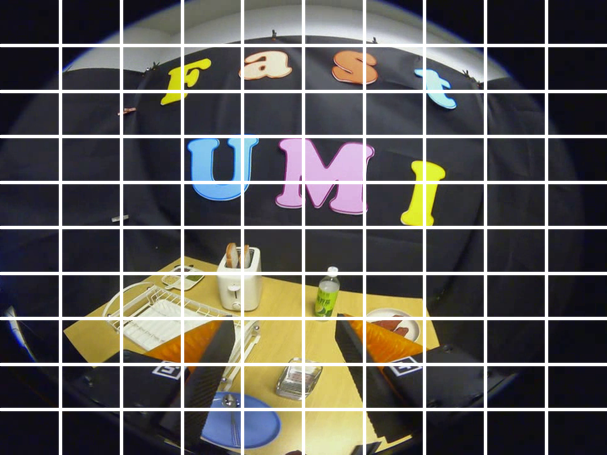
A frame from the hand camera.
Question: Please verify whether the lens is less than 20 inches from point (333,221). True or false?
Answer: false

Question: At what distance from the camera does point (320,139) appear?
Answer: 26.6 inches

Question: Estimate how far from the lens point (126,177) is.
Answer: 29.6 inches

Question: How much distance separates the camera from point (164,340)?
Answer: 15.2 inches

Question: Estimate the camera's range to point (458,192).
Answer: 26.4 inches

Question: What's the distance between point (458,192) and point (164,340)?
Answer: 46.5 inches

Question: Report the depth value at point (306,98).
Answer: 24.4 inches

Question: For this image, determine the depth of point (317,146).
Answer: 27.1 inches

